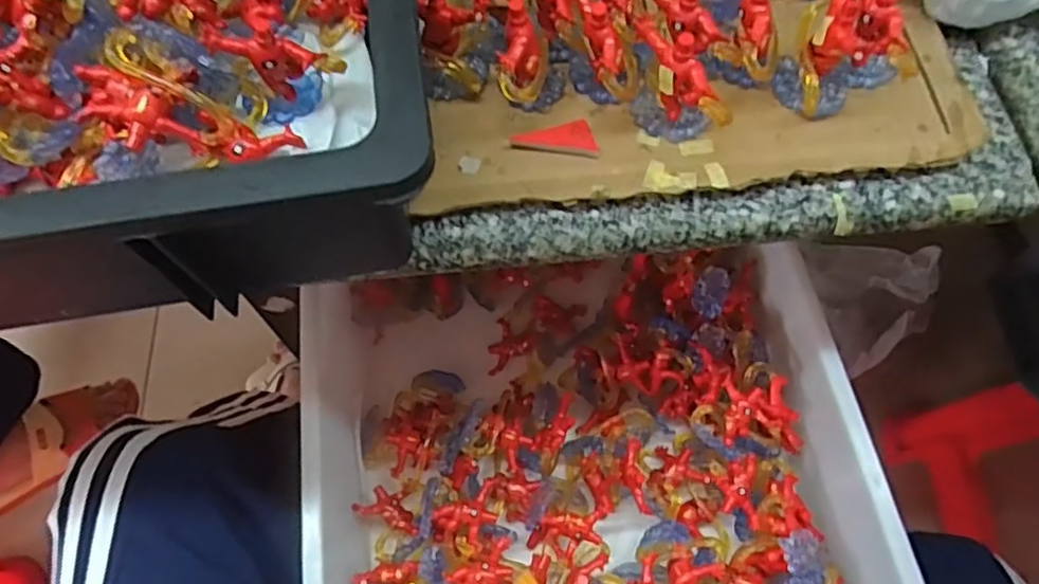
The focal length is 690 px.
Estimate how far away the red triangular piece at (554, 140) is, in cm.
33.1
